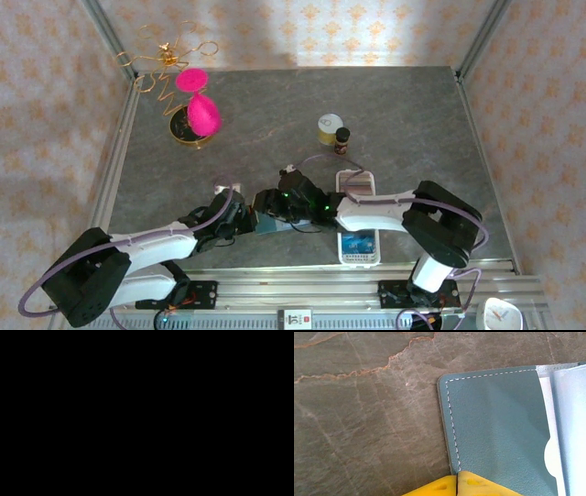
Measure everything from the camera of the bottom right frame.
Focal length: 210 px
Tell me the sideways offset of the card holder at x=496, y=433 relative to the end effector. I need it in centimeters. Tell me briefly.
Answer:
1.8 centimeters right to line up with the card holder at x=496, y=433.
How far past the fingertips, in the pointing direction, is the card holder at x=496, y=433? I need it in centimeters. Tell me briefly.
Answer:
About 1.8 centimeters along the axis.
In the hand cam, gripper up or down to aim squarely at the card holder at x=496, y=433? Tell me briefly.
Answer:
It's up.
